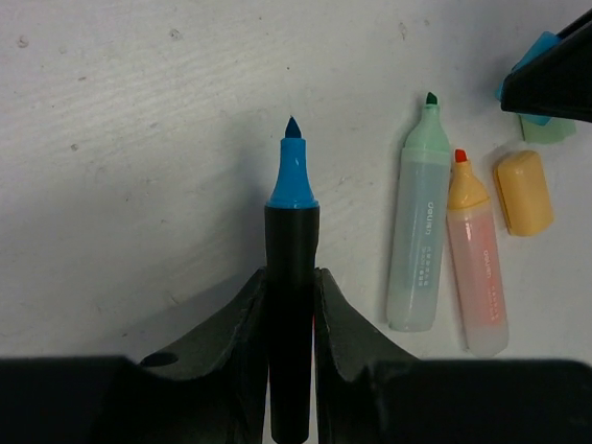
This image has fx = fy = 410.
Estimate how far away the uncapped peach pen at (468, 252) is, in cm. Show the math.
Actual size: about 2.3 cm
Edges: (451, 255), (497, 249)
Size in pixels = sqrt((497 - 451)^2 + (255 - 249)^2) = 46 px
Distance from the camera = focal length * actual size / size in pixels = 410 * 2.3 / 46 = 20.5 cm
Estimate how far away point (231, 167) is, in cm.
14.4
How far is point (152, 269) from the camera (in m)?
0.133
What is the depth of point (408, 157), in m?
0.172
